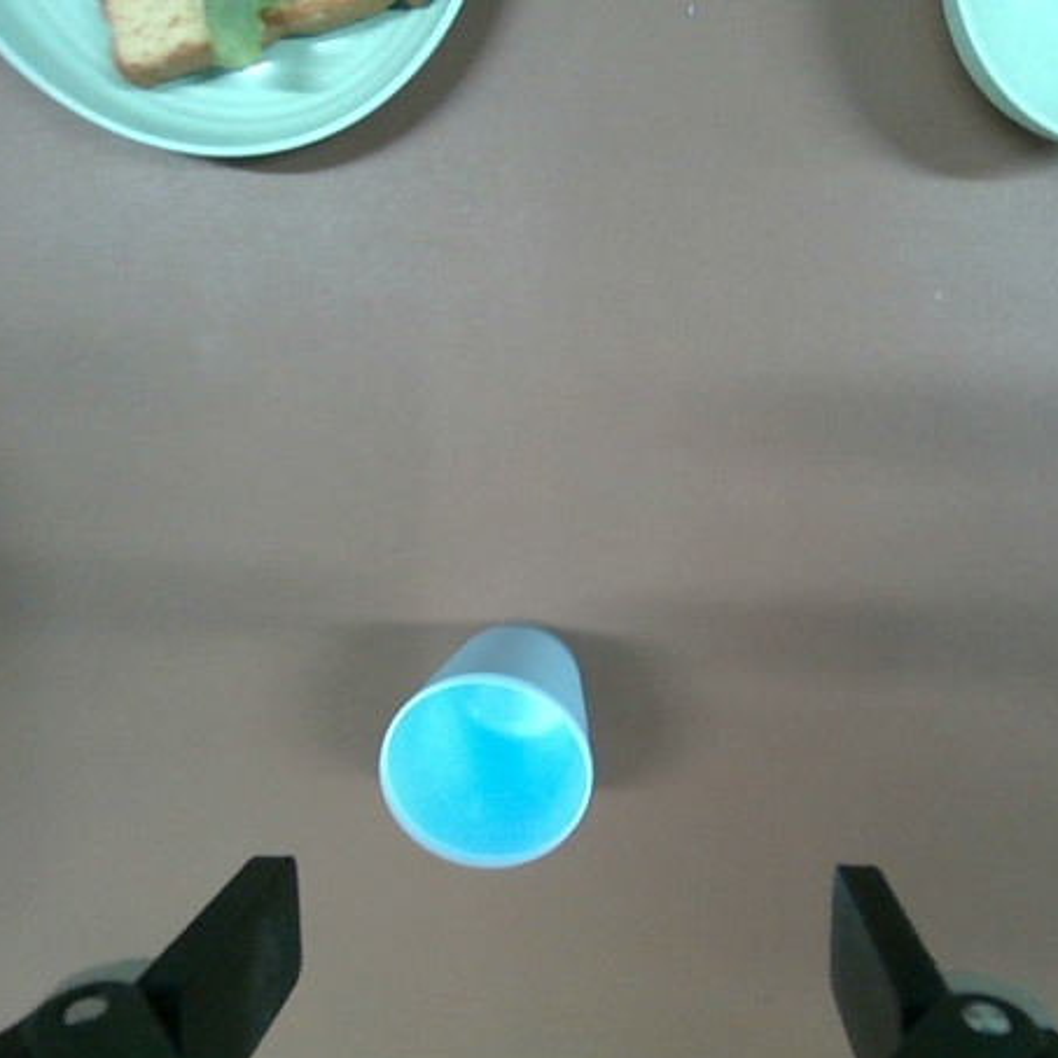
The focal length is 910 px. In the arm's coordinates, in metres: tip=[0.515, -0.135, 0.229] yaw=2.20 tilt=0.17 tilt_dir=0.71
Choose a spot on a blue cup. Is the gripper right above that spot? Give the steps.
Blue cup: at (491, 750)
Going straight down, the gripper lands at: (591, 573)
Error right in the picture ≈ -0.046 m
Error up in the picture ≈ -0.077 m
Picture right, in the arm's axes = (cos(yaw), sin(yaw)) = (cos(2.20), sin(2.20)) = (-0.589, 0.808)
Picture up, in the arm's axes = (-sin(yaw), cos(yaw)) = (-0.808, -0.589)
Move = error right × picture right + error up × picture up = -0.046 × (-0.589, 0.808) + (-0.077) × (-0.808, -0.589) = (0.089, 0.008) m
Target = tip + move = (0.515, -0.135) + (0.089, 0.008) = (0.604, -0.127) m
Length of the move = √(0.089² + 0.008²) = 0.089 m
Lined up (within 0.02 m)? 0.089 ≥ 0.02, so no
